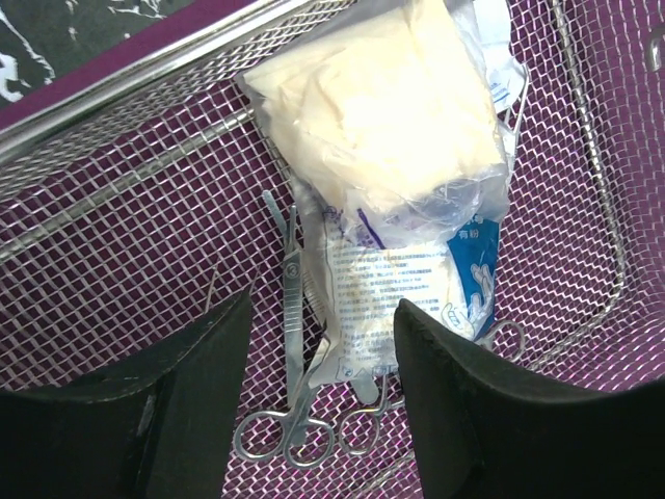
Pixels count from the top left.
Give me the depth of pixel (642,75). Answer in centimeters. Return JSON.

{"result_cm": 19.0}

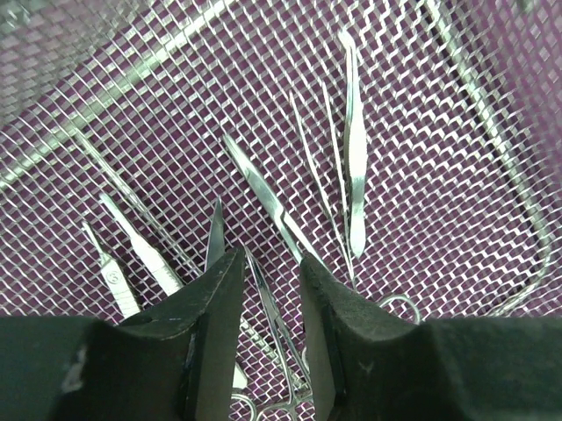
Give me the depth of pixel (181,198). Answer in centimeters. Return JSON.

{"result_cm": 15.8}

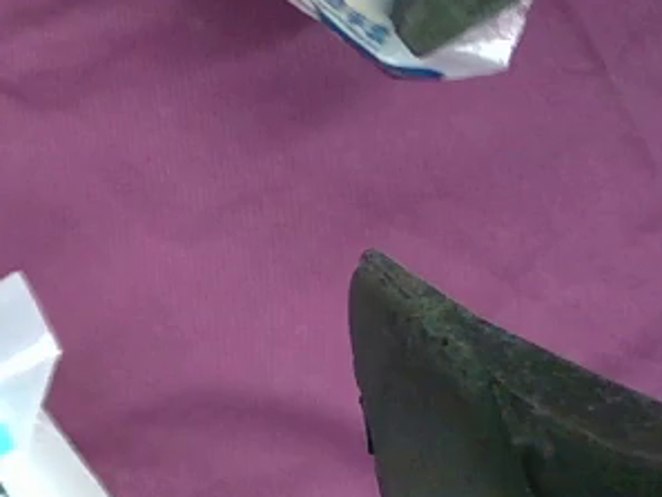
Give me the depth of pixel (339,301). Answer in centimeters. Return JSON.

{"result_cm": 30.8}

